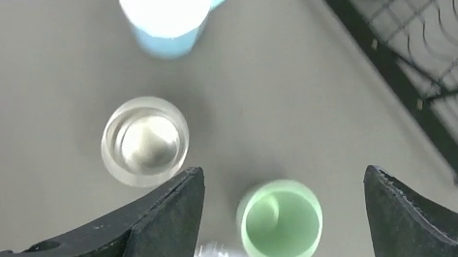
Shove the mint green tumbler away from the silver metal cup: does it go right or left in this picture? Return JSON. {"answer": "right"}
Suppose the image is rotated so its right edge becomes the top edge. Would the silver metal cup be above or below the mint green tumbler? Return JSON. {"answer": "below"}
